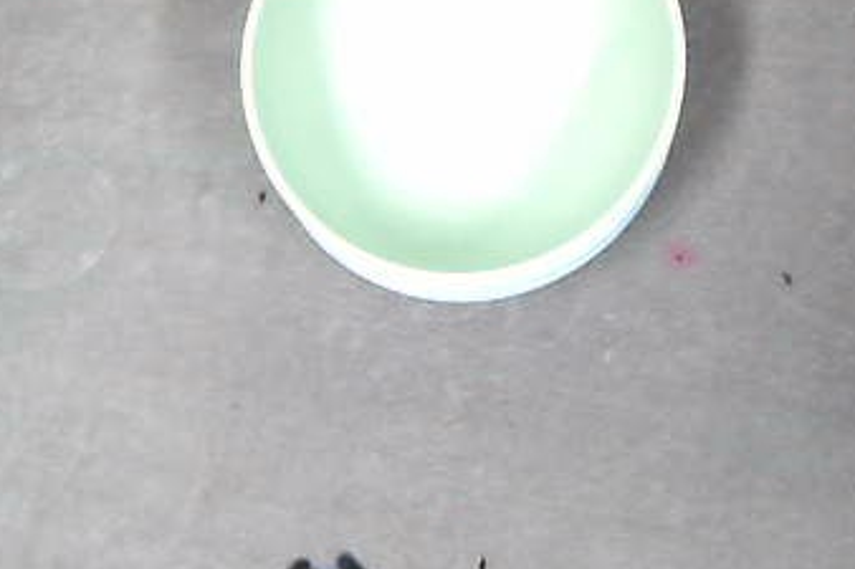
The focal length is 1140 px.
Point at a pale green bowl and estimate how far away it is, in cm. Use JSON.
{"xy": [461, 67], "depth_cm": 43.2}
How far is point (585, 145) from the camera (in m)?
0.41
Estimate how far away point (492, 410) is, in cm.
42.1
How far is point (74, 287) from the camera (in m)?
0.46
